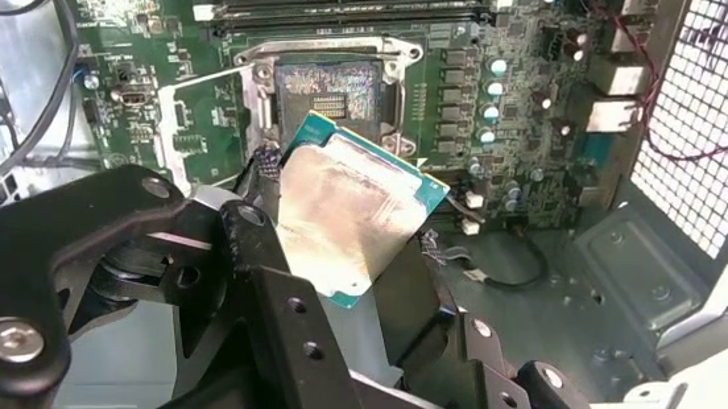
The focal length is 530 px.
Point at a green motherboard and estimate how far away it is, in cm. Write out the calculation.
Location: (451, 49)
Edges: (83, 82), (603, 82)
Size in the image = 603 - 83 = 520 px
Physical size: about 28.4 cm
Distance from the camera = focal length * physical size / size in the image = 530 * 28.4 / 520 = 28.9 cm
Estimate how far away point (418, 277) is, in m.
0.138
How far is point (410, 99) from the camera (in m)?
0.298
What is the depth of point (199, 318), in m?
0.109
